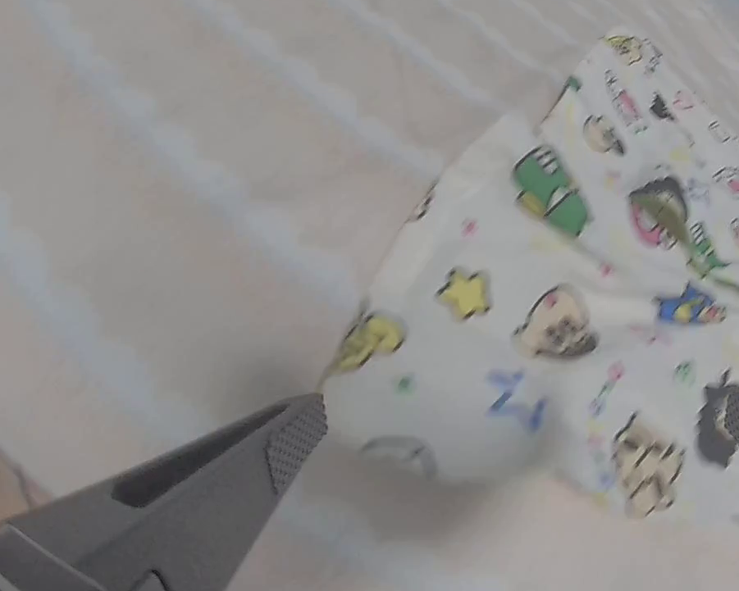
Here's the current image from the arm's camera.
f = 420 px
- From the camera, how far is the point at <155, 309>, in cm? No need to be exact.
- Estimated at 16 cm.
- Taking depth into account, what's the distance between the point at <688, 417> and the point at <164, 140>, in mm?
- I'd say 287 mm.
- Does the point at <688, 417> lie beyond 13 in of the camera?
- No
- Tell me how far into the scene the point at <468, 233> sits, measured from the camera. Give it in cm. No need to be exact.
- 20 cm, roughly.
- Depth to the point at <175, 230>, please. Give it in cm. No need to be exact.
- About 17 cm from the camera.
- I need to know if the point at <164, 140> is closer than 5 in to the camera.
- No
